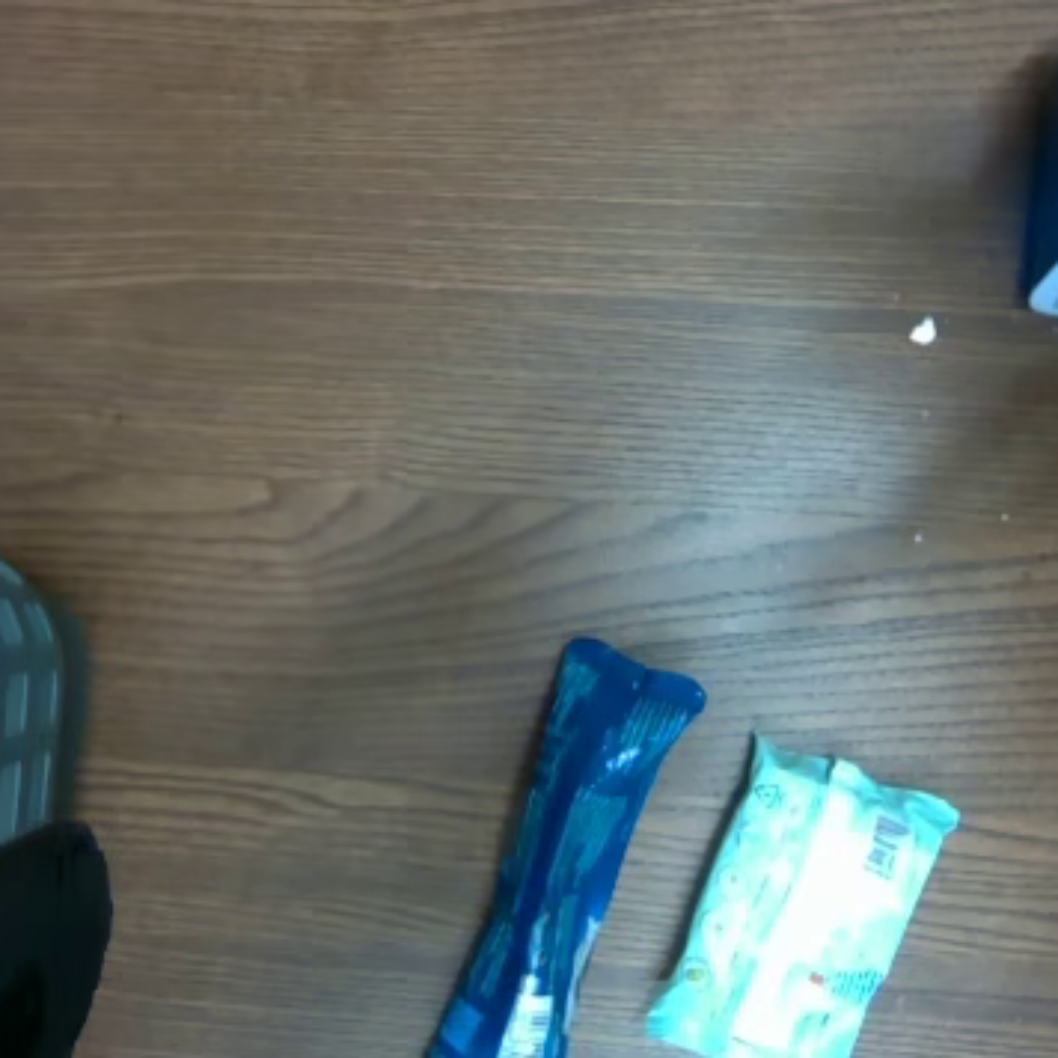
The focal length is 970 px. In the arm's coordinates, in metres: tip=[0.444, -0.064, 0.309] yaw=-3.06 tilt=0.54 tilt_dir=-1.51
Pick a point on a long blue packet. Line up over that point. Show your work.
Long blue packet: pixel (628, 708)
Where the gripper would land: (589, 685)
Error right in the picture ≈ 0.014 m
Error up in the picture ≈ -0.008 m
Picture right, in the arm's axes = (cos(yaw), sin(yaw)) = (cos(-3.06), sin(-3.06)) = (-0.997, -0.082)
Picture up, in the arm's axes = (-sin(yaw), cos(yaw)) = (0.082, -0.997)
Move = error right × picture right + error up × picture up = 0.014 × (-0.997, -0.082) + (-0.008) × (0.082, -0.997) = (-0.015, 0.007) m
New position = tip + move = (0.444, -0.064) + (-0.015, 0.007) = (0.429, -0.057) m
Distance to move = √((-0.015)² + 0.007²) = 0.017 m
Lined up already (within 0.02 m)? 0.017 < 0.02, so yes
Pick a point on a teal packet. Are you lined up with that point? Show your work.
Teal packet: pixel (830, 845)
Where the gripper would land: (589, 685)
Error right in the picture ≈ 0.093 m
Error up in the picture ≈ -0.061 m
Picture right, in the arm's axes = (cos(yaw), sin(yaw)) = (cos(-3.06), sin(-3.06)) = (-0.997, -0.082)
Picture up, in the arm's axes = (-sin(yaw), cos(yaw)) = (0.082, -0.997)
Move = error right × picture right + error up × picture up = 0.093 × (-0.997, -0.082) + (-0.061) × (0.082, -0.997) = (-0.098, 0.053) m
New position = tip + move = (0.444, -0.064) + (-0.098, 0.053) = (0.346, -0.011) m
Distance to move = √((-0.098)² + 0.053²) = 0.111 m
Lined up (within 0.02 m)? 0.111 ≥ 0.02, so no
